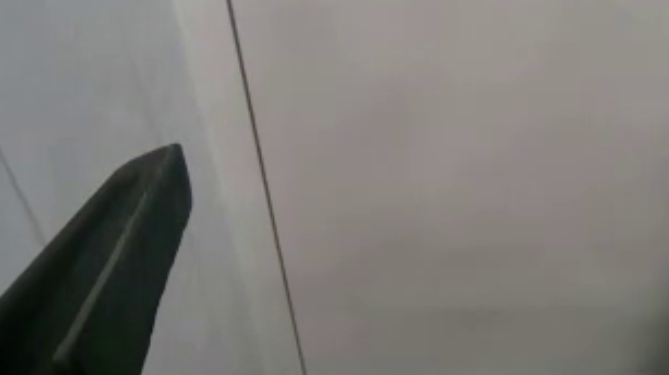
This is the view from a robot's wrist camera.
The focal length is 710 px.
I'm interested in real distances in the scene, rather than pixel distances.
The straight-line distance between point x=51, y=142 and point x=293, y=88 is 21.3 cm.
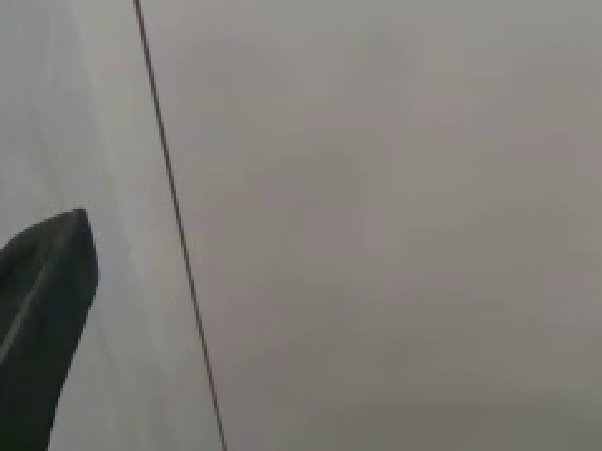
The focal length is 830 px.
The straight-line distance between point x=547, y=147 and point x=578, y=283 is 11.7 cm.
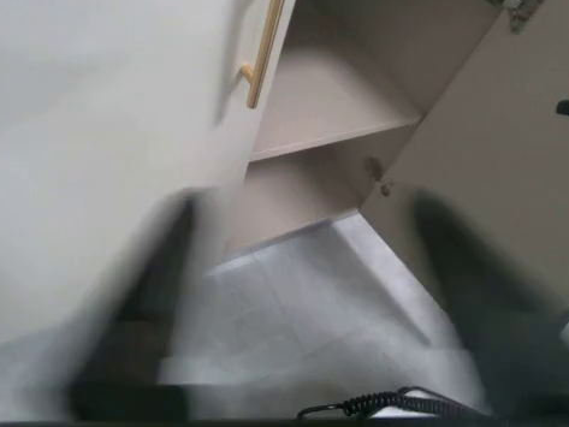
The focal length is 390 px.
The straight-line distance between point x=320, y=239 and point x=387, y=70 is 41.6 cm.
